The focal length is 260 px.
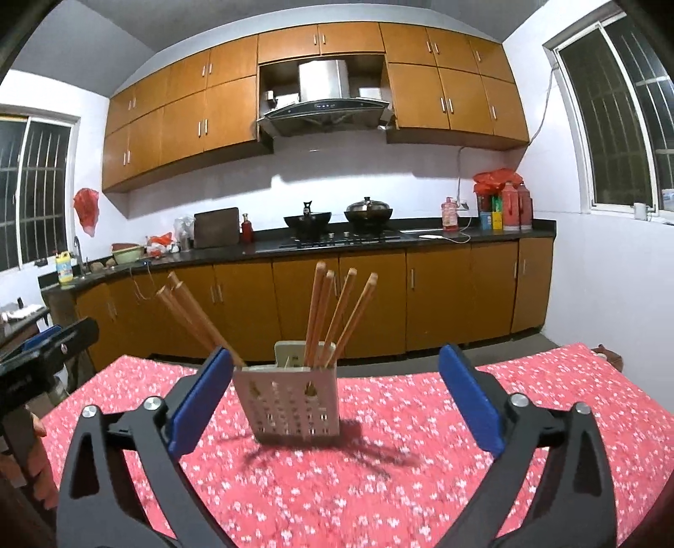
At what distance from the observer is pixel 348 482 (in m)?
0.241

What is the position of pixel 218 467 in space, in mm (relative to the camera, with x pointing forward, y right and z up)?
(254, -161, -264)

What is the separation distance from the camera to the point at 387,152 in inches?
71.68

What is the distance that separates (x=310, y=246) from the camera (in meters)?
1.452

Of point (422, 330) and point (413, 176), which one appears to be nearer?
point (422, 330)

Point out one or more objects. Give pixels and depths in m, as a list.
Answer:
- red flowered cloth [379, 485]: 0.233 m
- white perforated utensil holder [290, 400]: 0.287 m
- dark kitchen counter [379, 242]: 1.429 m

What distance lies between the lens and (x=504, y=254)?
1.392 metres

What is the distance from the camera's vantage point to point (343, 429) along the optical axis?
1.117 feet

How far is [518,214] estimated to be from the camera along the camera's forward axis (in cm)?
151.6

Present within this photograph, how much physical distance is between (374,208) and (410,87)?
0.914 m

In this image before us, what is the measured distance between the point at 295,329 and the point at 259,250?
519mm

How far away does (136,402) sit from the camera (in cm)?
35.5

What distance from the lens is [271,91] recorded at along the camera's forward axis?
63.90 inches

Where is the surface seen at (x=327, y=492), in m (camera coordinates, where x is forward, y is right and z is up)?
(0.227, -0.010, -0.259)

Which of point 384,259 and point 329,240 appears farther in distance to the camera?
point 329,240

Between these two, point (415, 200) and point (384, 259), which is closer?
point (384, 259)

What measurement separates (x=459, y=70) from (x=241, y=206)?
201.7 cm

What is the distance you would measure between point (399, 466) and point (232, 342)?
1515 millimetres
